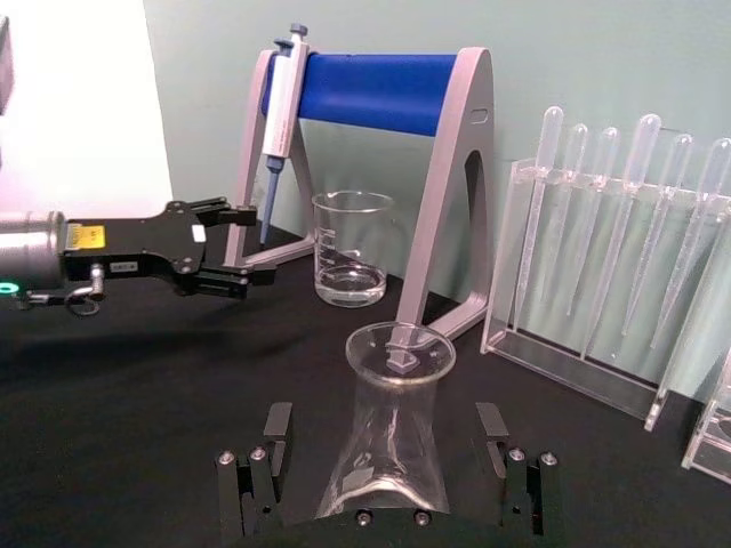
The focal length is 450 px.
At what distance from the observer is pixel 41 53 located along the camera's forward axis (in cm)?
77.6

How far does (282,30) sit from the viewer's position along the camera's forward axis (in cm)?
62.7

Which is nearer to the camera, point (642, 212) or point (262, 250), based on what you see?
point (642, 212)

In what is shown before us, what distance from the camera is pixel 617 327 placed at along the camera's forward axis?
419mm

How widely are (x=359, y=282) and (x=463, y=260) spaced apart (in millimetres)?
124

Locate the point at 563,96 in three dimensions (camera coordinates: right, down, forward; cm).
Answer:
(17.9, -15.9, 39.8)

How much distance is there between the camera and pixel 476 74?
13.84 inches

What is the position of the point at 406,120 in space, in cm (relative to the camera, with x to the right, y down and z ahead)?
(3.9, -13.7, 40.0)

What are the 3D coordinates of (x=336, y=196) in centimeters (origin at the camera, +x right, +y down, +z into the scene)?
(-3.2, -9.4, 54.8)

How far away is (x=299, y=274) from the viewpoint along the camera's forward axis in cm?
59.2

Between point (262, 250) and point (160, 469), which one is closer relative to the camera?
point (160, 469)

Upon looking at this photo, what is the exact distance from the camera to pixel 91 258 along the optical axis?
1.031 feet

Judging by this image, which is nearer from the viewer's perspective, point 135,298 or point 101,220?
point 101,220

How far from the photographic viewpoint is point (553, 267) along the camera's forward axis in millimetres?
444

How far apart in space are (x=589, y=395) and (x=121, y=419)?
38.6 cm

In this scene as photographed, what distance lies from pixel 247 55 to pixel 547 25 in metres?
0.475

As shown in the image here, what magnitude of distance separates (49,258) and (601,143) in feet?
1.327

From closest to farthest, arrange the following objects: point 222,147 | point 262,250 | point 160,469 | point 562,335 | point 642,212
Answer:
point 160,469, point 642,212, point 562,335, point 262,250, point 222,147

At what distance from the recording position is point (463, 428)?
350mm

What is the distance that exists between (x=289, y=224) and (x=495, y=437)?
24.96 inches

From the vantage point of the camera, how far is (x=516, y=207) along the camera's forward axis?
1.281 ft

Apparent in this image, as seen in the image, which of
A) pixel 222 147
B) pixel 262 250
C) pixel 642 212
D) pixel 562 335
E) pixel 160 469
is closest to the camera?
pixel 160 469

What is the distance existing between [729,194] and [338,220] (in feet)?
1.087
